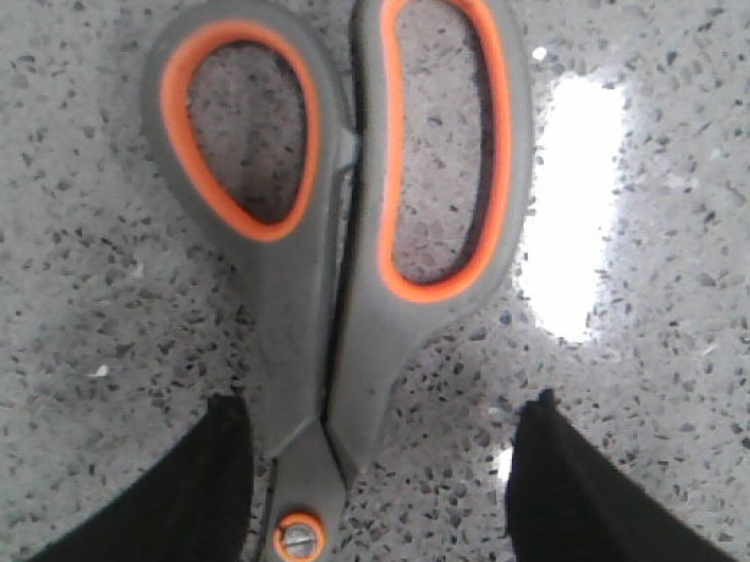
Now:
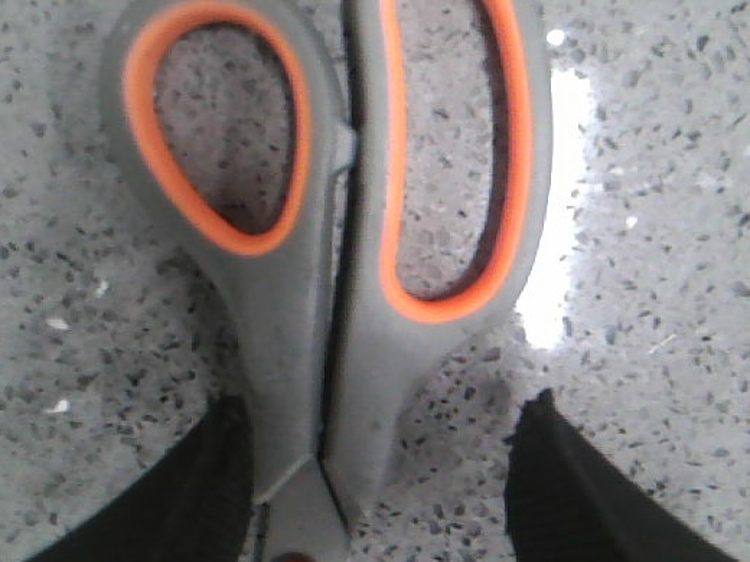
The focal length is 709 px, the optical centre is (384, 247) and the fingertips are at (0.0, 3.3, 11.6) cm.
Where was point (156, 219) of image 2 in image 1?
[186, 209]
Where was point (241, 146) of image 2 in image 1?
[261, 147]
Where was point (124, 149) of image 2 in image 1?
[160, 148]
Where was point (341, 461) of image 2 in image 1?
[341, 423]
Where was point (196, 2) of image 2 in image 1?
[224, 22]
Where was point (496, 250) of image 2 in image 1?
[481, 240]
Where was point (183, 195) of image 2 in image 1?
[209, 188]
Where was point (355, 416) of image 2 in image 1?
[354, 384]
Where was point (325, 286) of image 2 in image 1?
[330, 270]
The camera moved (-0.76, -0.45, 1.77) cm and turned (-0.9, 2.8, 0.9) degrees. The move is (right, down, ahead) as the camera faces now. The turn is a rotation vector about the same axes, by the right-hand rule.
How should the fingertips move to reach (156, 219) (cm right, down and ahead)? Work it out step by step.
Same point in image 1: (186, 209)
Lens distortion: small
With the camera's turn undone = (186, 209) rotated by (0.9, -2.8, -0.9) degrees = (147, 201)
Disparity in y = 201 - 219 = -18 px
Pixels from centre = 201 - 247 = -46 px
Depth = (focal length * move down - pixels from centre * move ahead) / disparity = (709 * (-0.45) - (-46) * 1.77) / (-18) = (-319.05 - (-81.42)) / (-18) = -237.63 / (-18) = 13.2 cm
Right of the camera = (x - centre x) * depth / focal length = (156 - 384) * 13.2 / 709 = -4.2 cm
Down from the camera = (y - centre y) * depth / focal length = (219 - 247) * 13.2 / 709 = -0.5 cm
From the fingertips = (right, down, depth) - fingertips = (-4.2, -0.5, 13.2) - (0.0, 3.3, 11.6) = (-4.2, -3.8, 1.6) cm
If I closed now, would that point be between the fingertips? no
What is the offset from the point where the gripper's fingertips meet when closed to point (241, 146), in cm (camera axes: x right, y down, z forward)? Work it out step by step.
Same point in image 1: (261, 147)
Lens distortion: small
With the camera's turn undone = (261, 147) rotated by (0.9, -2.8, -0.9) degrees = (223, 137)
Disparity in x = 223 - 241 = -18 px
Pixels from centre = 223 - 384 = -161 px
Depth = (focal length * move right - pixels from centre * move ahead) / disparity = (709 * (-0.76) - (-161) * 1.77) / (-18) = (-538.84 - (-284.97)) / (-18) = -253.87 / (-18) = 14.1 cm
Right of the camera = (x - centre x) * depth / focal length = (241 - 384) * 14.1 / 709 = -2.8 cm
Down from the camera = (y - centre y) * depth / focal length = (146 - 247) * 14.1 / 709 = -2.0 cm
From the fingertips = (right, down, depth) - fingertips = (-2.8, -2.0, 14.1) - (0.0, 3.3, 11.6) = (-2.8, -5.3, 2.5) cm
If I closed now, would that point be between the fingertips? no
